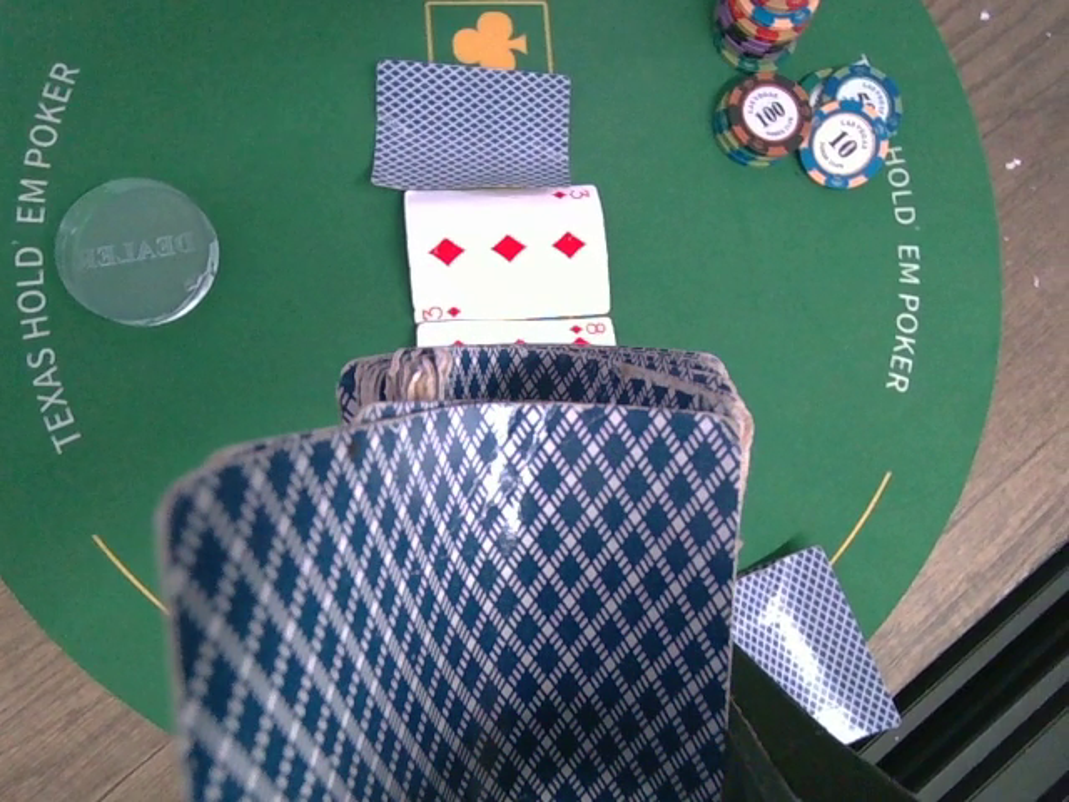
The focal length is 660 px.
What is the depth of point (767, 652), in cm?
27.5
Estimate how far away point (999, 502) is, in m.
0.31
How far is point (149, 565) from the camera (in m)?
0.26
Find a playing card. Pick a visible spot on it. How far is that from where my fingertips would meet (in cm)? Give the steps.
Where the fingertips would meet: at (545, 645), depth ≈ 9.5 cm
Playing card: at (495, 254), depth ≈ 27.9 cm
Forward = object depth - fingertip depth = 27.9 - 9.5 = 18.4 cm
Right of the fingertips ≈ -2.0 cm
Down from the fingertips ≈ -9.9 cm
Total distance = √(forward² + right² + down²) = √(18.4² + (-2.0)² + (-9.9)²) = 21.0 cm
